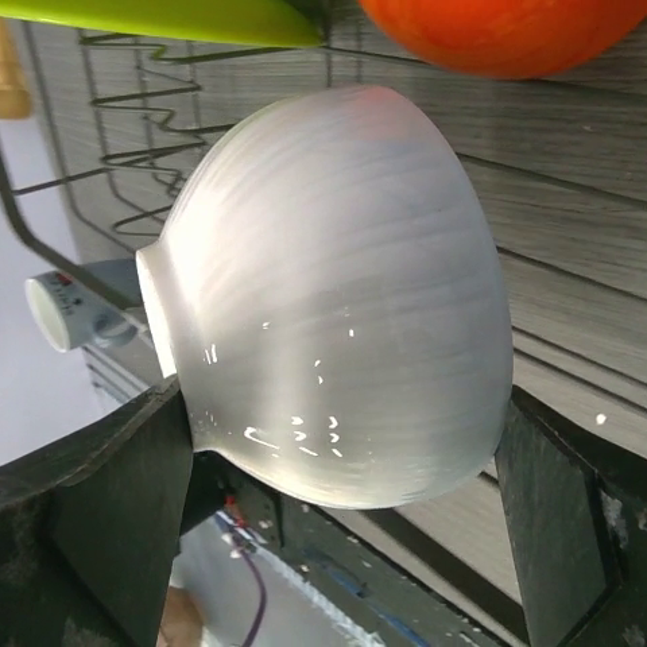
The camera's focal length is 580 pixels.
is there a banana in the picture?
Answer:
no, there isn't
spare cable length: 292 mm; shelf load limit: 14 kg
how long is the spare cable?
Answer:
the spare cable is 292 mm long.
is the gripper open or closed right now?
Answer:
it's partly open, with its jaws spread either side of a bowl.
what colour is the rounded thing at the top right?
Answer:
orange
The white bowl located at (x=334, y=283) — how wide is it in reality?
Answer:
approximately 7.8 centimeters
